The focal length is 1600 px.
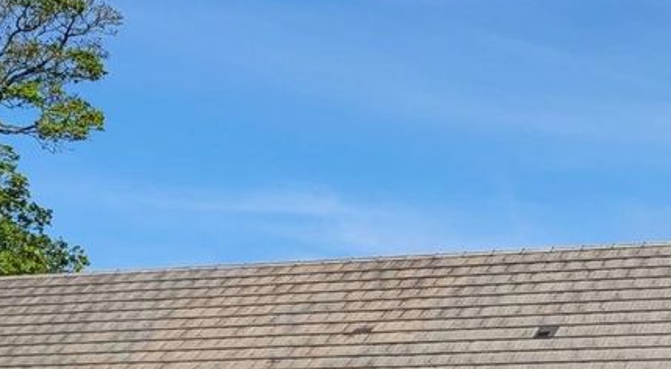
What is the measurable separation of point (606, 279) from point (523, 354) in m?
2.07

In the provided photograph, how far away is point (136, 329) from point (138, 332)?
12 cm

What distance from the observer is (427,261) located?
76.6ft

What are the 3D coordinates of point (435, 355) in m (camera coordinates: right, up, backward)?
(1.29, -2.21, -20.59)

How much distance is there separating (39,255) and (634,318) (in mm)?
14436

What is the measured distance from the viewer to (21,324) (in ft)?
79.6

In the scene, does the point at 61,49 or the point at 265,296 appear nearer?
the point at 265,296

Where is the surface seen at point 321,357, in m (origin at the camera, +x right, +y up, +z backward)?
(-0.19, -2.29, -21.25)

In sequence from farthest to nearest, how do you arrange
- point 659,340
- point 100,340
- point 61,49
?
point 61,49, point 100,340, point 659,340

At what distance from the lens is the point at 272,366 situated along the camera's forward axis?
2134cm

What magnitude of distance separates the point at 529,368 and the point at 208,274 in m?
6.53

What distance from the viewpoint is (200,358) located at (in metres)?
21.9

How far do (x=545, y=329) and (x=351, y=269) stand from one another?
3.94 m

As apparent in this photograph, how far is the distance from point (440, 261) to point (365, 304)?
4.75 feet

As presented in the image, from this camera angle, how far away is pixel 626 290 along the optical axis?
21.1 metres

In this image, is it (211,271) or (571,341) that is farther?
(211,271)

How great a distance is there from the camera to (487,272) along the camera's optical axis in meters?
22.5

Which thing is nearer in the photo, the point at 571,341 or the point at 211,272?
the point at 571,341

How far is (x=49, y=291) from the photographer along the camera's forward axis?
25.1 metres

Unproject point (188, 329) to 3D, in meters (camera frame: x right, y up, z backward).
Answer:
(-2.10, -2.07, -22.97)

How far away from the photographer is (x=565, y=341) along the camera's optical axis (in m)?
20.2

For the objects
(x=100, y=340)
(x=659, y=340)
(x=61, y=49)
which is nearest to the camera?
(x=659, y=340)

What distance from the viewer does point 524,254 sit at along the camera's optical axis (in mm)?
22818
